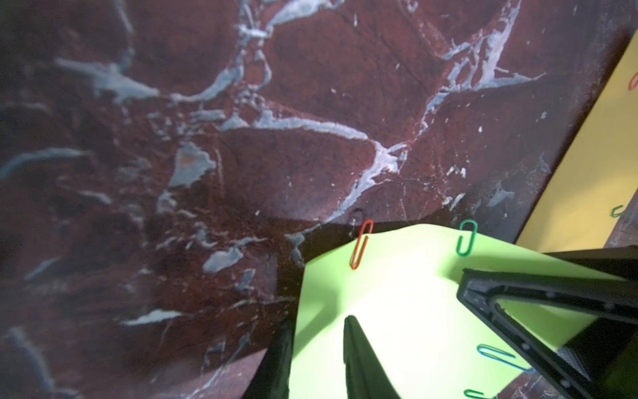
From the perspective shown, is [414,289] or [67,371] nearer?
[67,371]

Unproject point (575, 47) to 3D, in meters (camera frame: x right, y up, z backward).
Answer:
(0.151, 0.083, -0.131)

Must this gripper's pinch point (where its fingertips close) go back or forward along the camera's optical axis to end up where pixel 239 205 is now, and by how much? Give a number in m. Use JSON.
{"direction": "back", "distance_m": 0.018}

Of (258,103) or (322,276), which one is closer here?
(258,103)

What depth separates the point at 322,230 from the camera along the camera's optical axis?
0.304 ft

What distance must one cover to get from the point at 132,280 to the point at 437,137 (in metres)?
0.130

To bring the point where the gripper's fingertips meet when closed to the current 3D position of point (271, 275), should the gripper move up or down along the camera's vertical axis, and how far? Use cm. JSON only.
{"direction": "up", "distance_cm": 2.2}

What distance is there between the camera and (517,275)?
0.324ft

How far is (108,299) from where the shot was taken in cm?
6.8

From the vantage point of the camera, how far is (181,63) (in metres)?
0.062

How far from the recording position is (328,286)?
0.319 ft

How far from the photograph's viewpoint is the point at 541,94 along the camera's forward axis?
12.9cm

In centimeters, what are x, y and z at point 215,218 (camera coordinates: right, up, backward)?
(-3.4, -0.6, -7.5)

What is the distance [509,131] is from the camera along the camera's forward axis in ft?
0.411

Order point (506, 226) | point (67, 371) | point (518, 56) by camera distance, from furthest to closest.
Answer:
point (506, 226) > point (518, 56) > point (67, 371)

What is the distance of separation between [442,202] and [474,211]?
29mm

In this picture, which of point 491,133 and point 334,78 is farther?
point 491,133

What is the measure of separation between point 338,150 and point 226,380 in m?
0.099

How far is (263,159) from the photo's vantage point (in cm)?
7.6

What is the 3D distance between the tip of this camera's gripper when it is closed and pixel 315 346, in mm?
14

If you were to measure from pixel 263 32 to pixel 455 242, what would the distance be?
12.4cm

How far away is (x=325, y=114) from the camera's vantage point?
3.20 inches

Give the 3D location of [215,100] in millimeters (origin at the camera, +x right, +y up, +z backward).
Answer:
(-31, 27, -67)

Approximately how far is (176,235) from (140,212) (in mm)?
12

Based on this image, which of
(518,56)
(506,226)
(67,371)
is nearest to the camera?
(67,371)

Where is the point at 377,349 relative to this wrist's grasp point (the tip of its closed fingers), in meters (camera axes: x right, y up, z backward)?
(0.031, -0.024, -0.023)

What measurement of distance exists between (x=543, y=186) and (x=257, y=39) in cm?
19.8
